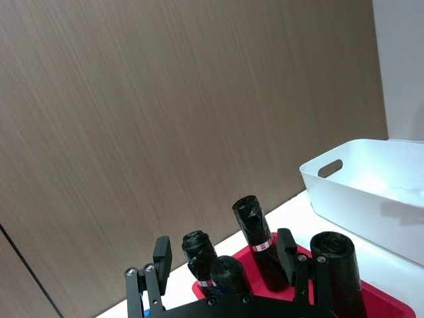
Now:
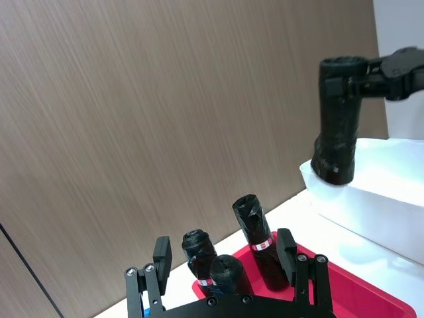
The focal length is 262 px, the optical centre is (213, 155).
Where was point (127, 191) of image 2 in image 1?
[127, 192]
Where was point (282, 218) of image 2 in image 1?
[282, 218]
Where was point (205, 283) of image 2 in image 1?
[205, 284]
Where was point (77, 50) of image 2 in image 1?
[77, 51]
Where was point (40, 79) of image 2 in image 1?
[41, 81]
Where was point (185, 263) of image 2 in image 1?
[185, 264]
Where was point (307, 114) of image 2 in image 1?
[306, 115]
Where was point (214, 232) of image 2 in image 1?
[214, 232]
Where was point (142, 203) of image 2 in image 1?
[142, 204]
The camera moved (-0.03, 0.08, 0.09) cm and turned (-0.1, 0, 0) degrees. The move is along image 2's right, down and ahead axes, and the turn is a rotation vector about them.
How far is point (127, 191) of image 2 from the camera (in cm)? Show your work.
Match in image 1: (127, 192)
Lens distortion: small
Corrected for the turn = (127, 192) rotated by (0.1, 0, 0) degrees = (127, 192)
Disparity in y = 192 - 191 = 1 px, too small to triangulate
Estimated depth ~ 51.1 cm
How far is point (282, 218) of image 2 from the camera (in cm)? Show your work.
Match in image 1: (282, 218)
Lens distortion: small
Corrected for the turn = (282, 218) rotated by (0.1, 0, 0) degrees = (282, 218)
Disparity in x = 282 - 282 = 0 px, too small to triangulate
Estimated depth ~ 62.6 cm
